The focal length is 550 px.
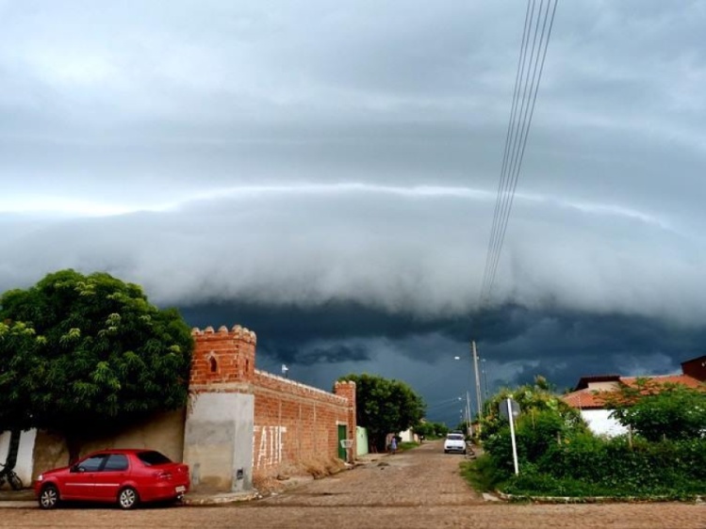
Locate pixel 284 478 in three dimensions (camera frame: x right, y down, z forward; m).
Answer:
(-2.73, 8.52, 21.70)

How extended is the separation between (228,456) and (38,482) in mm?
5366

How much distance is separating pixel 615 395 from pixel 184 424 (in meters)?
14.6

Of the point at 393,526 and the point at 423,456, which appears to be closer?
the point at 393,526

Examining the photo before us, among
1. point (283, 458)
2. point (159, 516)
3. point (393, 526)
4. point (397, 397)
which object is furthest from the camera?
point (397, 397)

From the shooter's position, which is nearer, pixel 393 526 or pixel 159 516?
pixel 393 526

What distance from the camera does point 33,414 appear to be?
17083mm

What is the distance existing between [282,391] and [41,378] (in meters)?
9.43

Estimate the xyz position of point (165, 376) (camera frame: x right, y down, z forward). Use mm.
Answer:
(-5982, 3567, 17431)

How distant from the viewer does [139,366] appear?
1688 centimetres

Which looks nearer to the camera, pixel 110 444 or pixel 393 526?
pixel 393 526

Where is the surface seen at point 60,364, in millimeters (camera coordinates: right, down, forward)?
(-8816, 3034, 16491)

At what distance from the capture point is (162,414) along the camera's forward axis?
63.0ft

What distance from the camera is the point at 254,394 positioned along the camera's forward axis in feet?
64.9

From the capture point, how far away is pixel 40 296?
1776 cm

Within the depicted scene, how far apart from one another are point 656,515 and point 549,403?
9.55 m

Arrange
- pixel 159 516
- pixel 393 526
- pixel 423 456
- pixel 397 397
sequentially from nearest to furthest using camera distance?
1. pixel 393 526
2. pixel 159 516
3. pixel 423 456
4. pixel 397 397

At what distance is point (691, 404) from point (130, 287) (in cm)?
1798

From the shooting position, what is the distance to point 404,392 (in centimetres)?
5478

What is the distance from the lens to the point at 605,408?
17.6 meters

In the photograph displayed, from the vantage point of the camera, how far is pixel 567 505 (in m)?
13.8

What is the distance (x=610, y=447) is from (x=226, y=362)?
12148mm

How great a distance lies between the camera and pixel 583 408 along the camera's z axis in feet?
120
